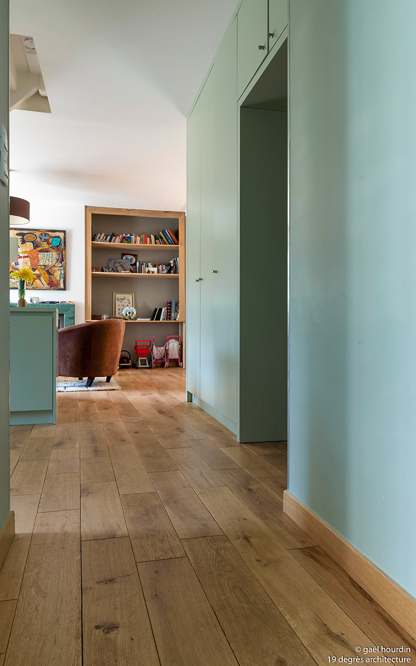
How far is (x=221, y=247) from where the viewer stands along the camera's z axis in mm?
3041

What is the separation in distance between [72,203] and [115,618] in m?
7.17

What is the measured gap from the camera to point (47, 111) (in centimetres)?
413

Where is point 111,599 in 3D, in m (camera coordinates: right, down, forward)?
(-0.24, 0.65, 1.12)

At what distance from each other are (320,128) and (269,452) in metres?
1.64

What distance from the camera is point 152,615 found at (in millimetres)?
1052

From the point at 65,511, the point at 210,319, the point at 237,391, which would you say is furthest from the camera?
the point at 210,319

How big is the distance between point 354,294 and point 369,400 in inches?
11.2

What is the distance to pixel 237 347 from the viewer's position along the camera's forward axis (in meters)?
2.67

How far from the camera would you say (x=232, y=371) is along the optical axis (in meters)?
2.80

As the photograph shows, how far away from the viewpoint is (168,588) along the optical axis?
1166mm

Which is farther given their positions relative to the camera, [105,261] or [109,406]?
[105,261]

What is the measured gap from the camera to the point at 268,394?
8.79 feet

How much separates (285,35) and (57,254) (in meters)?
6.06

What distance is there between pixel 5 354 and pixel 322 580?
1.11 meters

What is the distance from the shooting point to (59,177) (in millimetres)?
5980

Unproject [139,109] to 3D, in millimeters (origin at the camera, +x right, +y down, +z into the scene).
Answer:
(-594, -1940, 3951)

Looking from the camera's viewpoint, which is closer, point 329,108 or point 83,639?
point 83,639

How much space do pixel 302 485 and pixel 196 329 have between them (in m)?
2.35

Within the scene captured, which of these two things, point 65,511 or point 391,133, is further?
point 65,511

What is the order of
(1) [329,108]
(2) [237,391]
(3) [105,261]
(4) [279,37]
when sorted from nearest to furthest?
(1) [329,108]
(4) [279,37]
(2) [237,391]
(3) [105,261]

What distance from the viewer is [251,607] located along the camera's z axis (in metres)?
1.08

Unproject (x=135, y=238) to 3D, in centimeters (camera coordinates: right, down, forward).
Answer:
(-122, -160, 767)
